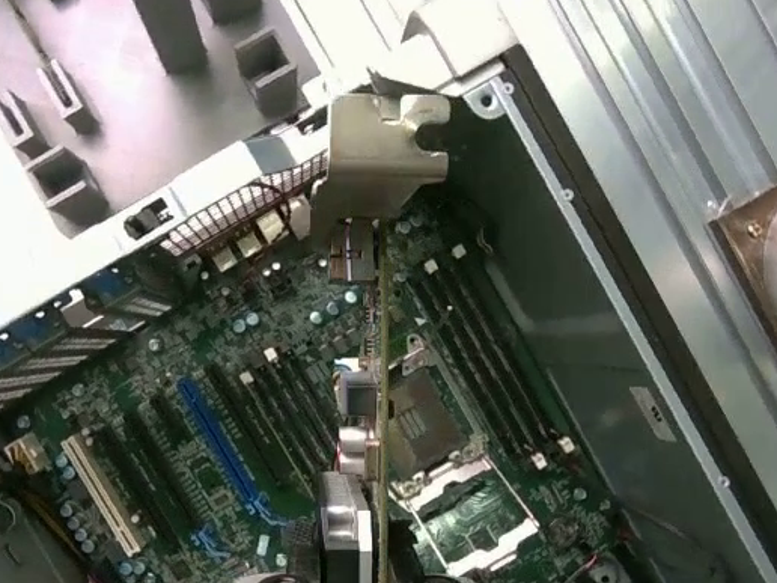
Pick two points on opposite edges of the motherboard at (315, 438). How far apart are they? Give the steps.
True size ≈ 33.2 cm
Opposite edges: (58, 511), (540, 375)
Size in pixels = √((540 - 58)² + (511 - 375)²) = 501 px
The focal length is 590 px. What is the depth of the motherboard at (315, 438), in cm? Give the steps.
Depth = focal length · true size / size in pixels = 590 · 33.2 / 501 = 39.1 cm
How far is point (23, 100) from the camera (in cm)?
39.9
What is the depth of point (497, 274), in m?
0.389
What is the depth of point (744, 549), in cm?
25.5
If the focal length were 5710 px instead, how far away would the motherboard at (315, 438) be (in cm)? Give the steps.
Depth = focal length · true size / size in pixels = 5710 · 33.2 / 501 = 378.4 cm
